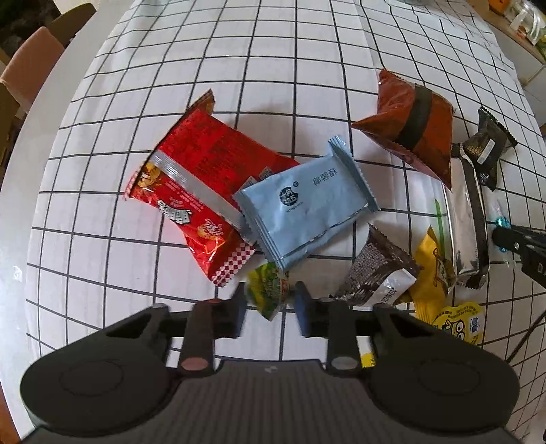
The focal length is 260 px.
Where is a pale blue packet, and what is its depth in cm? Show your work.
Location: (307, 202)
Opposite edges: (287, 169), (329, 241)
Size in the image = √((329 - 287)² + (241 - 169)²) = 83 px
Real size ≈ 5.3 cm
Depth = focal length × real size / size in the image = 260 × 5.3 / 83 = 16.6 cm
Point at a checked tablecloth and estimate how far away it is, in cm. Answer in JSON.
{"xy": [102, 238], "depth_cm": 17.7}
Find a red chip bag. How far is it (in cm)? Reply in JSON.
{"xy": [198, 191], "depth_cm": 15.1}
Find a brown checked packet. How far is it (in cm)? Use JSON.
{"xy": [375, 269], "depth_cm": 14.0}
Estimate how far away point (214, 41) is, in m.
0.22
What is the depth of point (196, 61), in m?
0.21
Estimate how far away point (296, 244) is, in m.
0.16
